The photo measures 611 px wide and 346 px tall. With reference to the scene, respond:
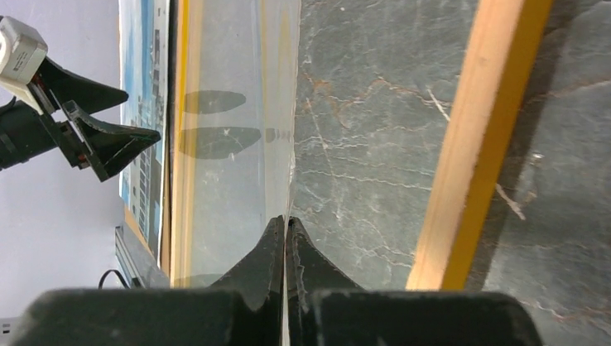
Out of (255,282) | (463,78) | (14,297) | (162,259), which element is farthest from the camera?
(14,297)

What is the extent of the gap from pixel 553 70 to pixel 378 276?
0.406 feet

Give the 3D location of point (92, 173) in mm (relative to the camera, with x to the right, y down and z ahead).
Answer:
(-492, 1, 801)

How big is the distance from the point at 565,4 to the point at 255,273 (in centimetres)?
13.5

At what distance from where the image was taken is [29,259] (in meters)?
0.77

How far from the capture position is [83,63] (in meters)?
0.73

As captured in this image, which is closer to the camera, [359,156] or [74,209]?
[359,156]

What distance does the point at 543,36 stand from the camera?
13.1 cm

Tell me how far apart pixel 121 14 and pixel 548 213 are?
28.20 inches

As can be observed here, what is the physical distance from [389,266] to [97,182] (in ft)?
2.69

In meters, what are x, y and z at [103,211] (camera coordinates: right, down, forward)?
(-0.488, 0.093, 0.838)

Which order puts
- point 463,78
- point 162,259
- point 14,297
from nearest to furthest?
point 463,78, point 162,259, point 14,297

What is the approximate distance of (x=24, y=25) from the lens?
30.4 cm

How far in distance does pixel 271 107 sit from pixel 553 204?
0.20 meters

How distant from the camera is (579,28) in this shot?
0.12 meters

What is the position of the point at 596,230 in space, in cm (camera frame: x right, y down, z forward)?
(9.7, 1.9, 12.2)

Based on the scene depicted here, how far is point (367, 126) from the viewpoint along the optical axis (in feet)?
0.65

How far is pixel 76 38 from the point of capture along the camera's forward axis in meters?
0.71

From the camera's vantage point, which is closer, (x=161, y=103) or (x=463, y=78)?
(x=463, y=78)

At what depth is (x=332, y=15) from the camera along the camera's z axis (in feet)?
0.70

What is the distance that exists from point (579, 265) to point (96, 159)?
0.40 m

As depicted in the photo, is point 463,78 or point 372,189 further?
point 372,189

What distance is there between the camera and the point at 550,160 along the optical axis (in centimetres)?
13.1
